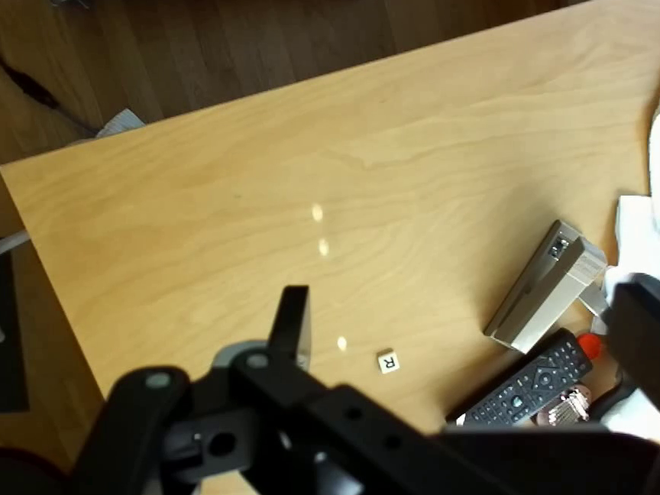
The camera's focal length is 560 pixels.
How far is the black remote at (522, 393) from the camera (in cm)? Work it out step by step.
True size ≈ 5.3 cm
Edges: (505, 371), (536, 412)
Apparent size = sqrt((536 - 505)^2 + (412 - 371)^2) = 51 px
Depth = focal length * true size / apparent size = 560 * 5.3 / 51 = 58.2 cm
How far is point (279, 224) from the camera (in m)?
0.516
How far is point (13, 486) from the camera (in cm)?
128.2
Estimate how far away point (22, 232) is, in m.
0.963
